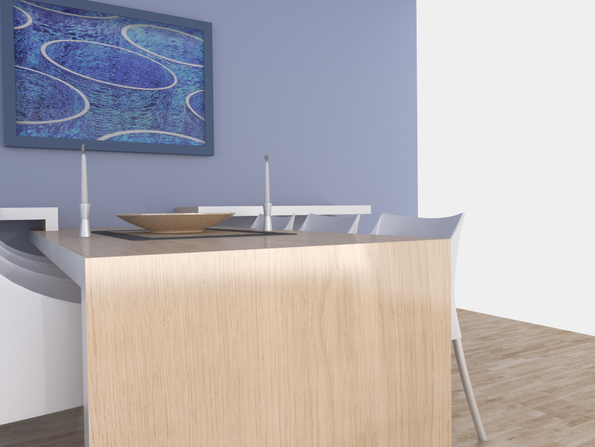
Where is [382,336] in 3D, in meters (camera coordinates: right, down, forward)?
(0.23, 0.30, 1.39)

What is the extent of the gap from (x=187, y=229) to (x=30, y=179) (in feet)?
4.96

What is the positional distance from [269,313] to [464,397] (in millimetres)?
1367

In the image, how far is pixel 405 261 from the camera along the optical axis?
4.69ft

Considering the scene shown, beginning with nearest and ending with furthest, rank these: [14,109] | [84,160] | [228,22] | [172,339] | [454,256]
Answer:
[172,339], [454,256], [84,160], [14,109], [228,22]

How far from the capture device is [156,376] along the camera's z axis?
1088mm

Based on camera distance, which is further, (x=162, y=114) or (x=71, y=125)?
(x=162, y=114)

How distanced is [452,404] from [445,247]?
0.94 metres

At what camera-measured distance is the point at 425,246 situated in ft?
4.81

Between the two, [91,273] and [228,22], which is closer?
[91,273]

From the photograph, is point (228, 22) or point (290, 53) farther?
point (290, 53)

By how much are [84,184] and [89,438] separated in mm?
1119

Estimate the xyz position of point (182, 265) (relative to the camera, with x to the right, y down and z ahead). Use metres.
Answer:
(-0.25, 0.09, 1.11)

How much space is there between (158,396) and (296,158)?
2989 millimetres

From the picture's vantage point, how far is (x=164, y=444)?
1099 mm

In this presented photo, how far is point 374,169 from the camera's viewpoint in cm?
432

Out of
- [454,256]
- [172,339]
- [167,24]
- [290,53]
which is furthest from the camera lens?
[290,53]

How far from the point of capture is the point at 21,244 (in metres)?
3.02

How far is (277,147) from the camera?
386cm

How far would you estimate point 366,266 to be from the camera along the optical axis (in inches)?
53.6

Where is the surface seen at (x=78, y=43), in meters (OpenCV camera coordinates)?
(-1.32, -1.08, 3.10)

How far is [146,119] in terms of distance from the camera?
331cm

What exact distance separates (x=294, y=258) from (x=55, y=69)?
2488mm
